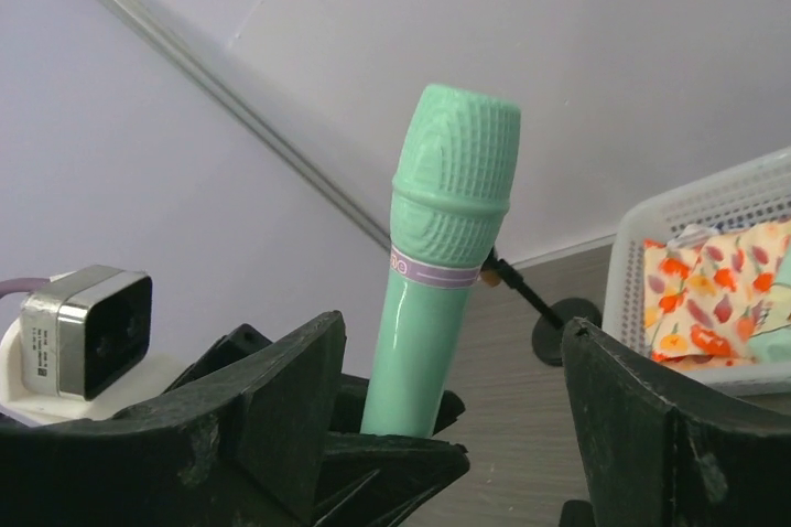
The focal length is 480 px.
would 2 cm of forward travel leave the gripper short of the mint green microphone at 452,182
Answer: Yes
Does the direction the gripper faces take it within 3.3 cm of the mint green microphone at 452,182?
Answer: Yes
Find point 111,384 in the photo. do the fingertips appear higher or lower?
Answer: Higher
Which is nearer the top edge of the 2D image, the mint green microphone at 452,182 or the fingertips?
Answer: The mint green microphone at 452,182
